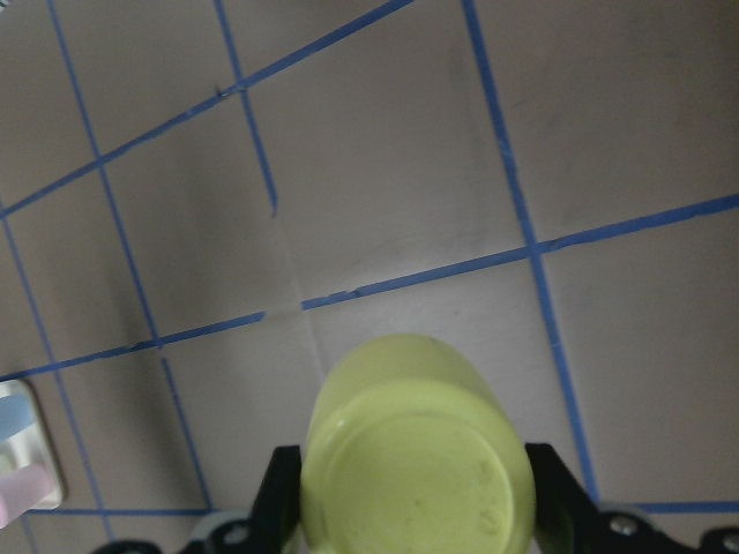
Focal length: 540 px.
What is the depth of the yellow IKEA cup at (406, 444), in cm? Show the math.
Actual size ~ 5.4 cm
Endpoints: (307, 444), (521, 444)
Apparent size = 521 - 307 = 214 px
Distance from the camera = focal length * actual size / apparent size = 540 * 5.4 / 214 = 13.6 cm
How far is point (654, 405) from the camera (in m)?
0.441
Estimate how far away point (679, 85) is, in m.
0.387
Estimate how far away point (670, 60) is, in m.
0.386
